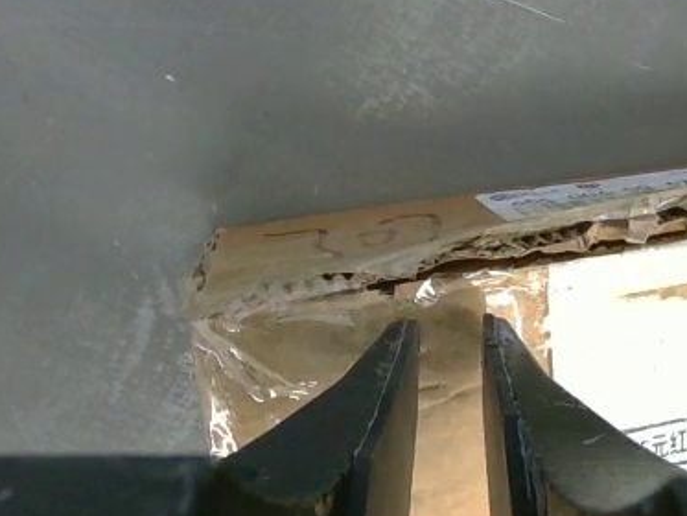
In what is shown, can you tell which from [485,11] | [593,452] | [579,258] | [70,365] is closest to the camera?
[593,452]

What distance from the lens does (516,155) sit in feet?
0.701

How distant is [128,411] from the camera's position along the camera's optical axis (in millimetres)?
227

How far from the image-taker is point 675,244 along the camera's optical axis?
0.147 meters

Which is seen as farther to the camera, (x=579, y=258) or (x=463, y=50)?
(x=463, y=50)

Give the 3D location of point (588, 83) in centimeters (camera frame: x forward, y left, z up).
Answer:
(20.8, -7.4, 5.3)

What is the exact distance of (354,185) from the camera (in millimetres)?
212

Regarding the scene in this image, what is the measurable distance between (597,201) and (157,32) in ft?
0.397

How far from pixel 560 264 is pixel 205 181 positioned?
105 millimetres

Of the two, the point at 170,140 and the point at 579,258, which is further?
the point at 170,140

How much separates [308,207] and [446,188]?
0.041 m

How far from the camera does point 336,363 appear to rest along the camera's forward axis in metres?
0.151

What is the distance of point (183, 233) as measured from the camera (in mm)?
211

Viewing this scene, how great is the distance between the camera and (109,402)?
22.6 cm

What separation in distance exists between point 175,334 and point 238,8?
9.5 cm

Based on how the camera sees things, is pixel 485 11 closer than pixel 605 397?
No

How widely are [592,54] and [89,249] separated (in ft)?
0.509

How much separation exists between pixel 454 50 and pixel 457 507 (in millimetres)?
122

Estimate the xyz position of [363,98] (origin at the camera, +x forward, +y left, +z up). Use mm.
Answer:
(204, -6, 45)

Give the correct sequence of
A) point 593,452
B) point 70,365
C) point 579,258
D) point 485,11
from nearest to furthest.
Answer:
point 593,452, point 579,258, point 485,11, point 70,365

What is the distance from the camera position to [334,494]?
6.1 centimetres

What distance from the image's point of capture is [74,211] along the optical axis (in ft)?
0.676

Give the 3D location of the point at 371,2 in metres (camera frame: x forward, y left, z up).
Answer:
(0.196, -0.008, 0.070)
